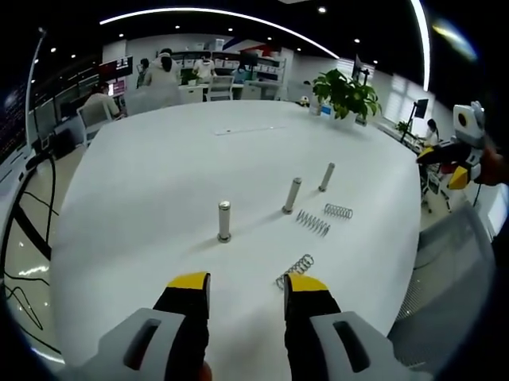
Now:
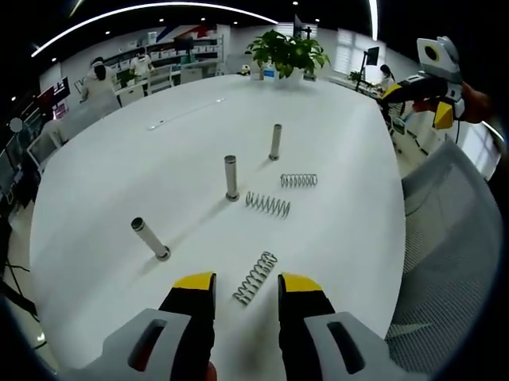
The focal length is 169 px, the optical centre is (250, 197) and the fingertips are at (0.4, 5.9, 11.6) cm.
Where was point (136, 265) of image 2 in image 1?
[195, 241]
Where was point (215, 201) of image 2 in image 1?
[272, 210]
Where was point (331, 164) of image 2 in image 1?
[367, 205]
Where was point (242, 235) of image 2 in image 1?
[290, 240]
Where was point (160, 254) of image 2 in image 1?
[223, 236]
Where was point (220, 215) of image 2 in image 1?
[275, 222]
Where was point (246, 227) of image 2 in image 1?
[294, 235]
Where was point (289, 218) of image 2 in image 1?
[326, 238]
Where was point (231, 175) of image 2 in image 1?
[294, 193]
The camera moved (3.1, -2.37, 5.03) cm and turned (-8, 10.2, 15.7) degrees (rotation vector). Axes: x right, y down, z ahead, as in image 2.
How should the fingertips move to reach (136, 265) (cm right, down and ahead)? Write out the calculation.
Same point in image 1: (195, 241)
Lens distortion: too large to triangulate
Estimated depth ~ 13.8 cm
Right of the camera ~ -12.1 cm
Down from the camera ~ 7.2 cm
Offset = (right, down, depth) - fingertips = (-12.1, 7.2, 13.8) - (0.4, 5.9, 11.6) = (-12.5, 1.3, 2.2) cm
Would closing now pinch that exact spot? no
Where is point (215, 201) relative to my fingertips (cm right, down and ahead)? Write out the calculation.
Same point in image 1: (272, 210)
Lens distortion: small
With the camera's turn undone = (272, 210) rotated by (8, -10.2, -15.7) degrees = (242, 184)
Disparity in x = 242 - 215 = 27 px
Pixels from centre = 242 - 250 = -8 px
Depth = (focal length * move right - pixels from centre * move ahead) / disparity = (169 * 3.1 - (-8) * 5.03) / 27 = (523.9 - (-40.24)) / 27 = 564.14 / 27 = 20.9 cm
Right of the camera = (x - centre x) * depth / focal length = (215 - 250) * 20.9 / 169 = -4.3 cm
Down from the camera = (y - centre y) * depth / focal length = (201 - 197) * 20.9 / 169 = 0.5 cm
Offset = (right, down, depth) - fingertips = (-4.3, 0.5, 20.9) - (0.4, 5.9, 11.6) = (-4.7, -5.4, 9.3) cm
Would closing now pinch that exact spot? no
